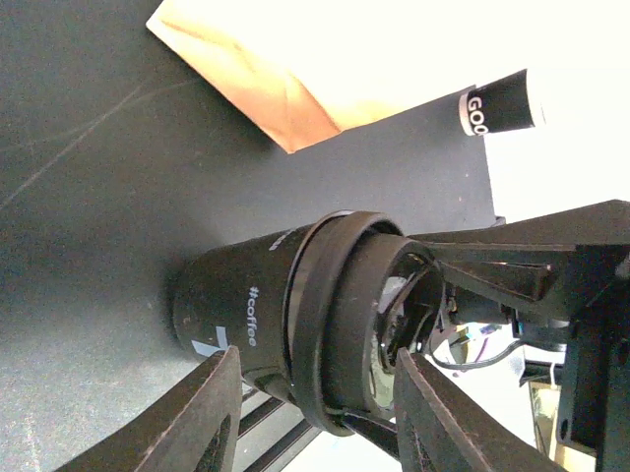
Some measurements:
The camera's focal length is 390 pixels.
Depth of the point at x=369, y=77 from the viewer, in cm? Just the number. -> 19.3
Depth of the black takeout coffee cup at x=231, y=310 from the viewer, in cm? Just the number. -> 15.5
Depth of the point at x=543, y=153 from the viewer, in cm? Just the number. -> 62.2
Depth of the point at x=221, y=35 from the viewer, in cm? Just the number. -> 19.0
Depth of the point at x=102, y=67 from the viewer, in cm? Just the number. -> 18.3
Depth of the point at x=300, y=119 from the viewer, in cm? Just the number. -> 23.2
